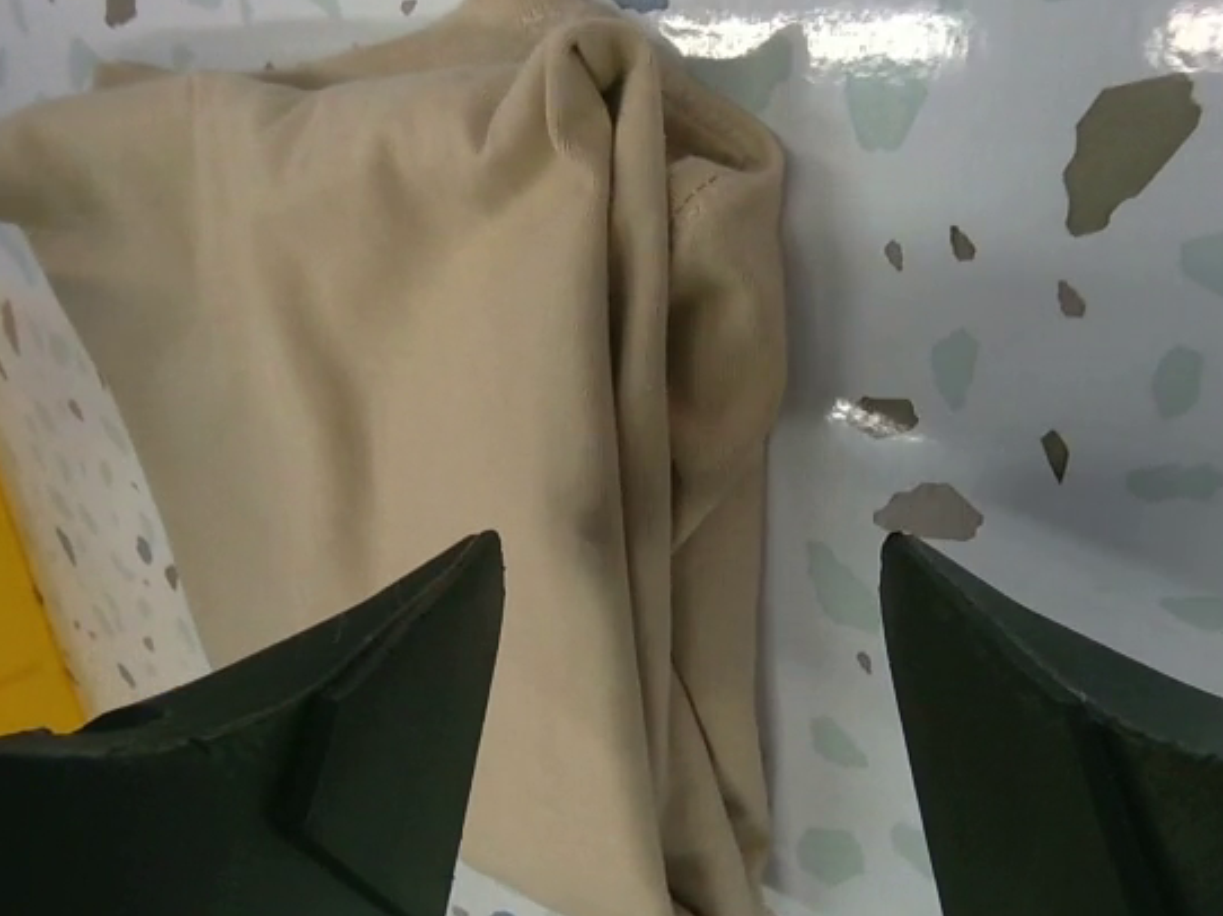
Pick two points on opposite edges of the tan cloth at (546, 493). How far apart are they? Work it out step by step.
Real size ≈ 23.0 cm
Edges: (309, 65), (759, 879)
Size in pixels = √((759 − 309)² + (879 − 65)²) = 930 px
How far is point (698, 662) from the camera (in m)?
0.20
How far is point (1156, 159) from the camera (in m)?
0.13
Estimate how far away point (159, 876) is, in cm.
5.7
